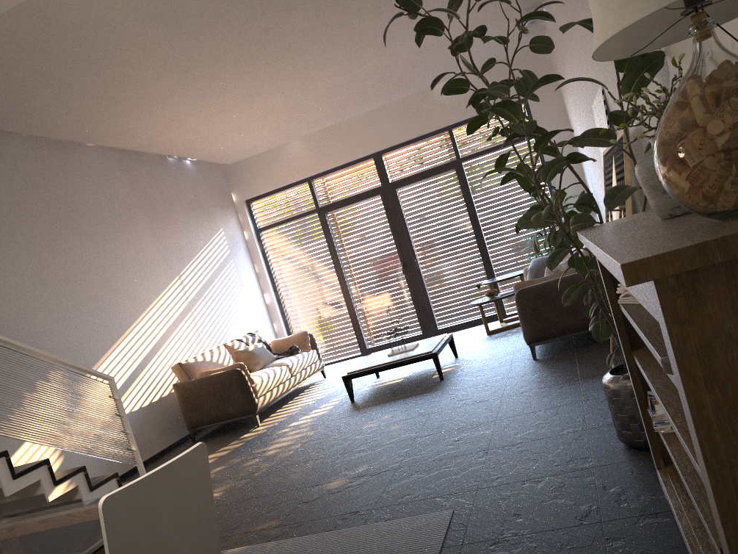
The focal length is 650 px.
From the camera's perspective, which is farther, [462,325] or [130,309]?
[462,325]

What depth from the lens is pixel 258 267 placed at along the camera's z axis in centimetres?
1043

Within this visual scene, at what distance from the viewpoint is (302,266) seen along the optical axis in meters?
10.4

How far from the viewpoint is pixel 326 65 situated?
22.5ft

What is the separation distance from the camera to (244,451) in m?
5.98

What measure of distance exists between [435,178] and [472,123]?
5.82m

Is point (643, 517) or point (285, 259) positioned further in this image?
point (285, 259)

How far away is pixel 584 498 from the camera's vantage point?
290 cm

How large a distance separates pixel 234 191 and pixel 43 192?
4.06 metres

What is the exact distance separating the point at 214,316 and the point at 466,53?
185 inches

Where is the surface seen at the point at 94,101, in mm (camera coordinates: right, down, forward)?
(-2444, -1555, 5876)

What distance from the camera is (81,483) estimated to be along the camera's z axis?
4.71 meters

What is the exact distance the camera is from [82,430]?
4.80 m

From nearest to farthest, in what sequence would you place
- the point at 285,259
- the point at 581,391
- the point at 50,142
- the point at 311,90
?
the point at 581,391 → the point at 50,142 → the point at 311,90 → the point at 285,259

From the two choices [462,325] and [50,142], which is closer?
[50,142]

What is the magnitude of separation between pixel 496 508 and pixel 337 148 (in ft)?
24.7

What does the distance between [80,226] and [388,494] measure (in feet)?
15.8

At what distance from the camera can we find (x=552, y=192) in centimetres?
850

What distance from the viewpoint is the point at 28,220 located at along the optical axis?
623cm

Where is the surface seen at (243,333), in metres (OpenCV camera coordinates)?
(-1.83, 0.82, 9.46)

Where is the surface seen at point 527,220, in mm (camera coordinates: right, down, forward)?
(752, -265, 3104)

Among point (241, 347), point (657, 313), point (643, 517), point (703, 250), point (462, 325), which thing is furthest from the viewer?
point (462, 325)

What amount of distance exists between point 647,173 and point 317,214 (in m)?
8.64
